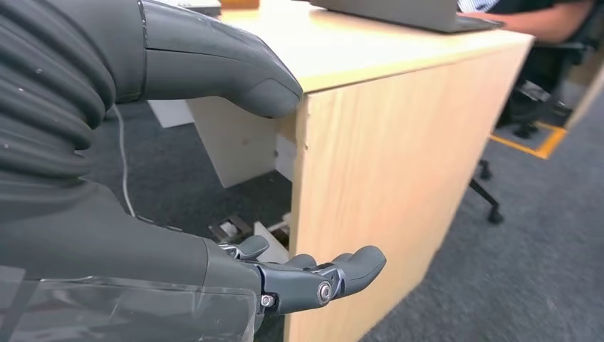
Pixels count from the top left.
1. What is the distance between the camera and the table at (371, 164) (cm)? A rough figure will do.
about 42 centimetres
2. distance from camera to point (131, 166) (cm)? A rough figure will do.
about 141 centimetres
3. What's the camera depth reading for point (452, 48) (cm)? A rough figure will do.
about 44 centimetres
